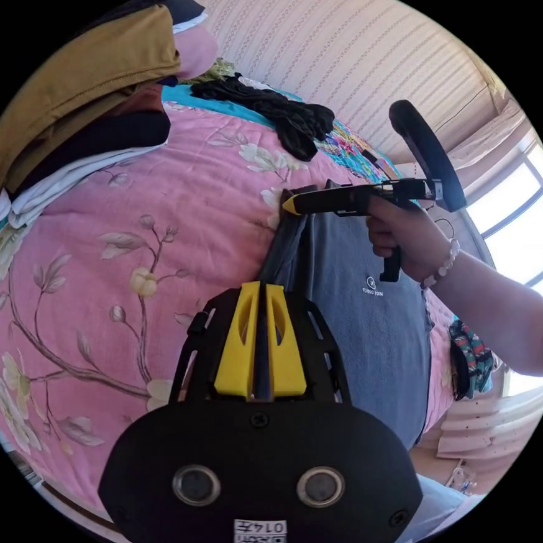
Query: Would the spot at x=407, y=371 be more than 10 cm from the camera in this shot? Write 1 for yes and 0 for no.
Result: 1
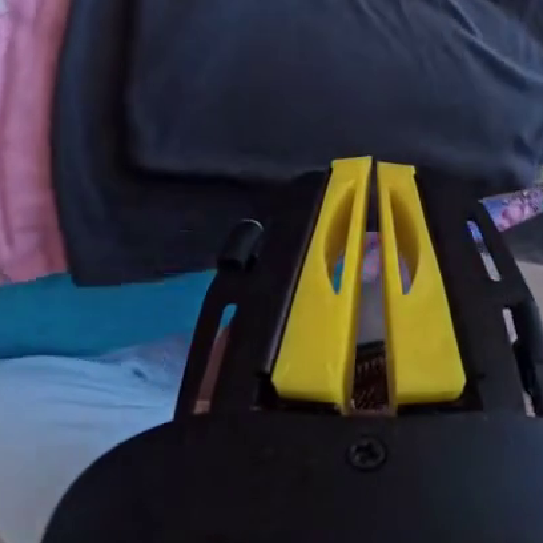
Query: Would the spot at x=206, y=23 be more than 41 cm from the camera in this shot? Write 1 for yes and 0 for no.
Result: 0
